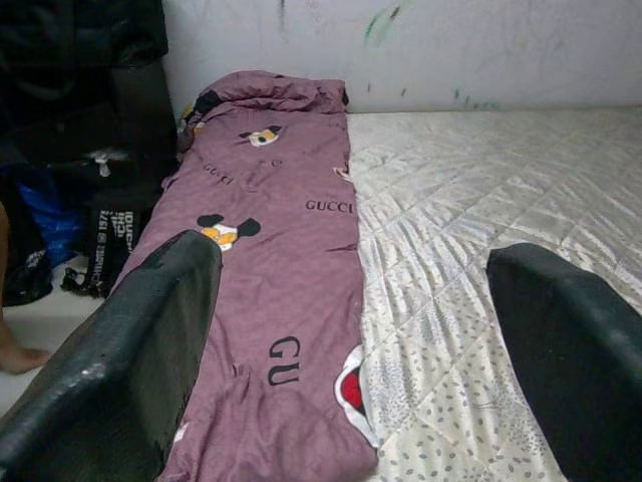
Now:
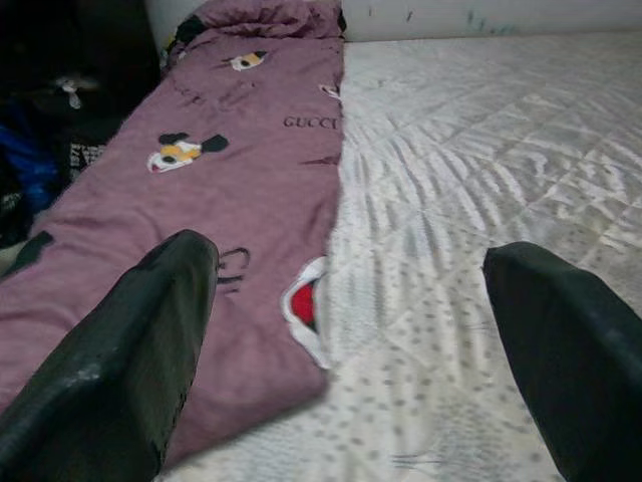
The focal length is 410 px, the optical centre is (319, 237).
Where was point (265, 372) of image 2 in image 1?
[334, 454]
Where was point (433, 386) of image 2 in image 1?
[458, 458]
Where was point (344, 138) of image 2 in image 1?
[359, 220]
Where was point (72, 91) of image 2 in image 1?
[103, 162]
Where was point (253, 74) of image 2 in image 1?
[271, 152]
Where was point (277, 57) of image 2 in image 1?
[290, 133]
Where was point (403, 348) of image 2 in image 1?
[431, 426]
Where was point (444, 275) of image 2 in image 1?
[457, 359]
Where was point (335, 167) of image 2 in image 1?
[356, 252]
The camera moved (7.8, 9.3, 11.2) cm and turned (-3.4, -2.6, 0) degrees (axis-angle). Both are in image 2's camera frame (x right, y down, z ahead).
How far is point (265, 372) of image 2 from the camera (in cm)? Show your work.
Match in image 1: (334, 454)
Lens distortion: small
Corrected for the turn = (334, 454) rotated by (3.4, 2.6, 0) degrees = (352, 424)
Parallax in x = 352 − 265 = 87 px
Pixels from centre = 352 − 319 = 33 px
Depth = (focal length × move right − pixels from centre × move ahead) ÷ parallax = (410 × 7.8 − 33 × 11.2) ÷ 87 = (3198 − 369.6) ÷ 87 = 2828.4 ÷ 87 = 32.5 cm
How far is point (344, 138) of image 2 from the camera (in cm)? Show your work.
Match in image 1: (359, 220)
Lens distortion: small
Corrected for the turn = (359, 220) rotated by (3.4, 2.6, 0) degrees = (378, 195)
Parallax in y = 195 − 138 = 57 px
Pixels from centre = 195 − 237 = -42 px
Depth = (focal length × move down − pixels from centre × move ahead) ÷ parallax = (410 × 9.3 − (-42) × 11.2) ÷ 57 = (3813 − (-470.4)) ÷ 57 = 4283.4 ÷ 57 = 75.1 cm
